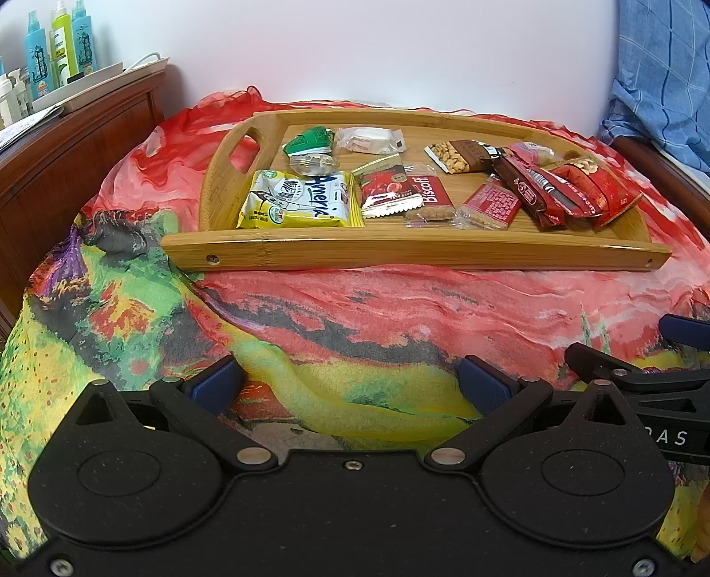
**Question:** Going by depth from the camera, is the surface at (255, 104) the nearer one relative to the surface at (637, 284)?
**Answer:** No.

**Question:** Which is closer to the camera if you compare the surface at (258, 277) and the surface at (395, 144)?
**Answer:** The surface at (258, 277).

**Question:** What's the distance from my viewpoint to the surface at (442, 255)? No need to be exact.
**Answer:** Roughly 179 millimeters.

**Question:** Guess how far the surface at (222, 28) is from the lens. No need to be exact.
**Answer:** Roughly 450 millimeters.

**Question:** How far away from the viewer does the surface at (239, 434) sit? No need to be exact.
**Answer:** Roughly 67 millimeters.

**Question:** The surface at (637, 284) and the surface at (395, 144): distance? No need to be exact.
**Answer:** Roughly 245 millimeters.

